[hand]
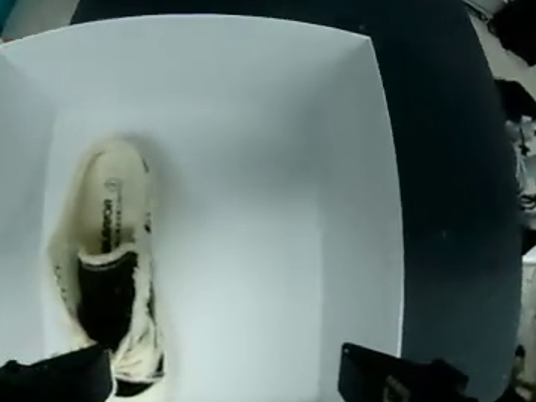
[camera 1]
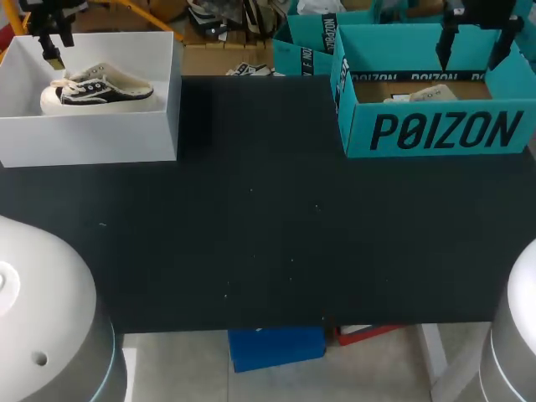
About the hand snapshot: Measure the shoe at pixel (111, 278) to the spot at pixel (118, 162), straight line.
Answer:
Roughly 0.108 m in a straight line.
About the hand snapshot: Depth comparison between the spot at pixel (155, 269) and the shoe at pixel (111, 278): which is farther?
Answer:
The spot at pixel (155, 269) is the farther one.
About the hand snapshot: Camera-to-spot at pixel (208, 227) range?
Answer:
Depth: 0.299 m.
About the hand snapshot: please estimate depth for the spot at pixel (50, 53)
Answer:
0.187 m.
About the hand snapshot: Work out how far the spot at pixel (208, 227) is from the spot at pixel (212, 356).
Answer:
~0.127 m
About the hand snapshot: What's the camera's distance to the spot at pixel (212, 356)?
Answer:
It's about 0.278 m away.
